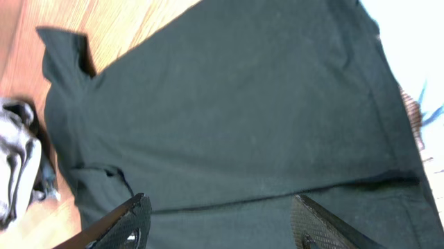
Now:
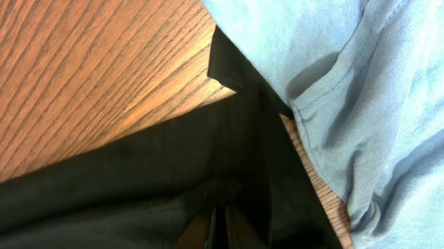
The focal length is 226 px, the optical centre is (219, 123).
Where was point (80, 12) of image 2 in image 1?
out of view
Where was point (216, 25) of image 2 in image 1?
out of view
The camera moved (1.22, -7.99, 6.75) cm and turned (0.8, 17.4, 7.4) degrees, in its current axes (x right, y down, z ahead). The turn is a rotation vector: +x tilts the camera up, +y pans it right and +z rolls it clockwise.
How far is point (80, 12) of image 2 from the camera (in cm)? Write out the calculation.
Same point in image 1: out of view, so can't triangulate
Depth by eye ≈ 15.5 cm
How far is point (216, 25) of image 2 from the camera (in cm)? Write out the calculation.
Same point in image 1: out of view, so can't triangulate
Depth by eye ≈ 13.6 cm
